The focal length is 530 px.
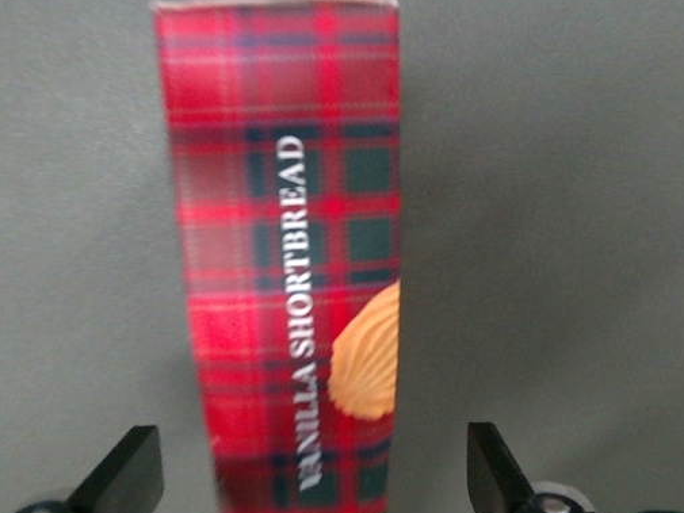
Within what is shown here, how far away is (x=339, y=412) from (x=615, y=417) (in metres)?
0.175

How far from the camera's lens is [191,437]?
0.679ft

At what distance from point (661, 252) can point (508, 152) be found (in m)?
0.077

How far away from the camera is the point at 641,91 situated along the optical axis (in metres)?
0.190

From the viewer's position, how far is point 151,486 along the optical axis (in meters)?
0.141

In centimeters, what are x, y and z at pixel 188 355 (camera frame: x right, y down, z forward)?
(-5.8, 3.7, 19.9)

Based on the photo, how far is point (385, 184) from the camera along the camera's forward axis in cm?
9.1

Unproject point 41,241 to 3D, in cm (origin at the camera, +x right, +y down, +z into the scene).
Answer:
(-10.5, -0.5, 18.5)

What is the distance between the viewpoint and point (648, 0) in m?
0.182

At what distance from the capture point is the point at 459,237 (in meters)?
0.197

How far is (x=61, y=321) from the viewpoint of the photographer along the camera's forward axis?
7.55 inches

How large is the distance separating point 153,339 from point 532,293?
14.6cm

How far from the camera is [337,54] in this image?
0.086 meters

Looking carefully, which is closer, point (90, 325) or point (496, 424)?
point (90, 325)

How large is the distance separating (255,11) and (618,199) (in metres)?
0.167

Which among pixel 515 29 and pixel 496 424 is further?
pixel 496 424

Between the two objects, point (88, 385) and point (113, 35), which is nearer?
point (113, 35)
